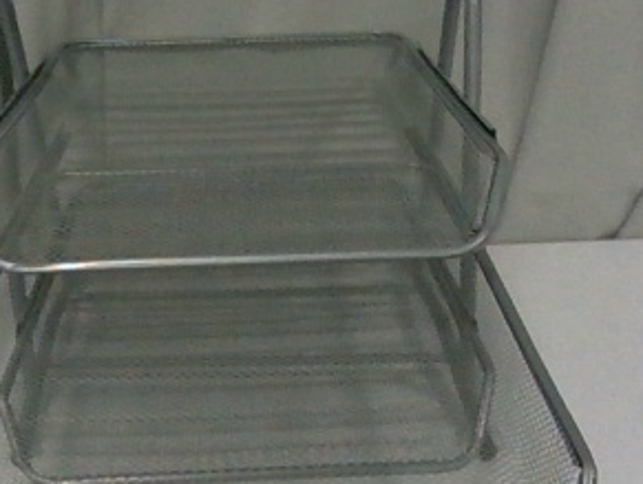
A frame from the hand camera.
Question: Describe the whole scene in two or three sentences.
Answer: A silver-grey wire-mesh organizer with stacked trays stands on a pale surface. The trays have rounded metal rims and nothing in them. Behind it is a plain, light greyish backdrop.

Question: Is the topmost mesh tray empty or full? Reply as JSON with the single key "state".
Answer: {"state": "empty"}

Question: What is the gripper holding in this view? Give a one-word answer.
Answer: Nothing

Question: Kindly provide the distance between point (169, 91) and the point @ (244, 356).
Answer: 22.2 centimeters

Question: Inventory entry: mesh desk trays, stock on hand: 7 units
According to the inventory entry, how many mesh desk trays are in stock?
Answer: 7 units

